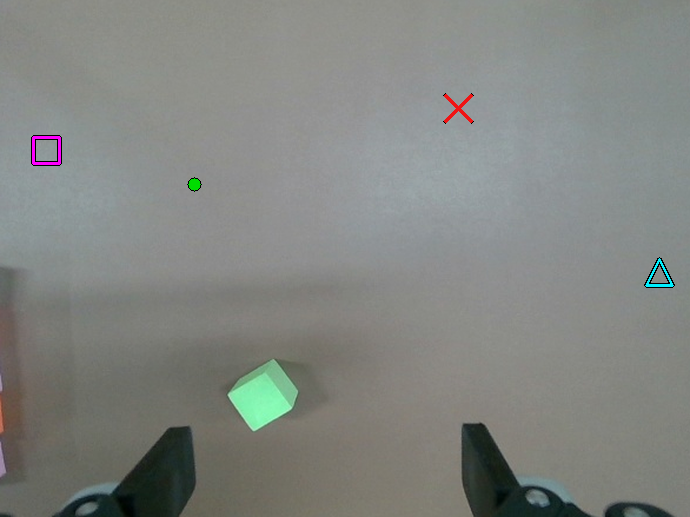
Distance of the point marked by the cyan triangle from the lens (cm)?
59.7 centimetres
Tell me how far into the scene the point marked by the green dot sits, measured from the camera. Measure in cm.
62.0 centimetres
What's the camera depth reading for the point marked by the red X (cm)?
59.4 centimetres
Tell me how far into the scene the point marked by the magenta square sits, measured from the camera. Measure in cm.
62.6 centimetres
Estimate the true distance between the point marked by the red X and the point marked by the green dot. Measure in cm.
36.4 centimetres
